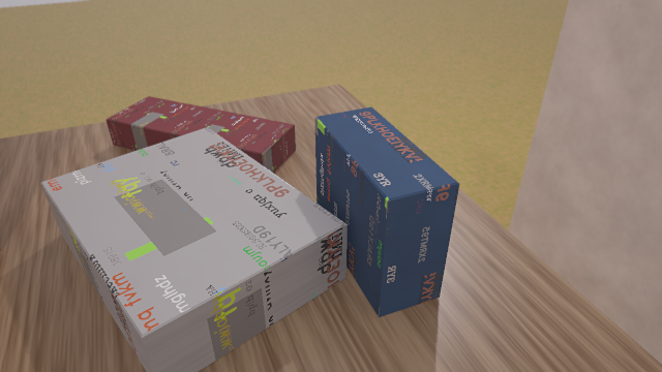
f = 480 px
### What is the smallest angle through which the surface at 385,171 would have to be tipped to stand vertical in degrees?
90

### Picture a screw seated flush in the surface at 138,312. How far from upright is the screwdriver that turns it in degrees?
0

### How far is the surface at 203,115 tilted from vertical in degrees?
90

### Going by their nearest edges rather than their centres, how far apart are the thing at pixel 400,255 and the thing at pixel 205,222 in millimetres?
4

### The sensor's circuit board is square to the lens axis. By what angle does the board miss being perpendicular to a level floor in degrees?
34

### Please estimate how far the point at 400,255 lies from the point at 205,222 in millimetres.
103

